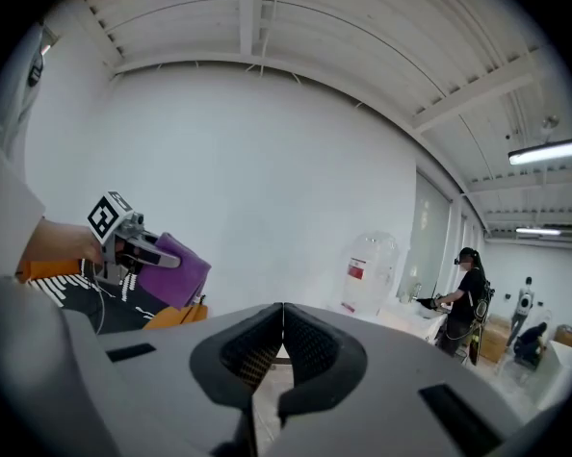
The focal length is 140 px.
Input: The spot at pixel (283,177) is how far from the camera (centimetres)?
Output: Approximately 106.0 cm.
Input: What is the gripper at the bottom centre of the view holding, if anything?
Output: The gripper at the bottom centre isn't holding anything.
Input: Looking at this photo, what's the depth of the spot at (366,278) (centimetres)?
Output: Approximately 66.9 cm.
Input: So how far away from us is the spot at pixel (311,121) in this picture (centimetres)?
Output: 110.4 cm, roughly.
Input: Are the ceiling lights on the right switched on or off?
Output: Switched on
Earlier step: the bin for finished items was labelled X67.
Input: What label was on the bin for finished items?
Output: The bin for finished items was labelled X67.
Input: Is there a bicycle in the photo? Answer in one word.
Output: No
Input: Depth order question: does the spot at pixel (275,168) come after the cloth at (172,270) going away from the camera? Write 1 for yes and 0 for no.
Output: 1
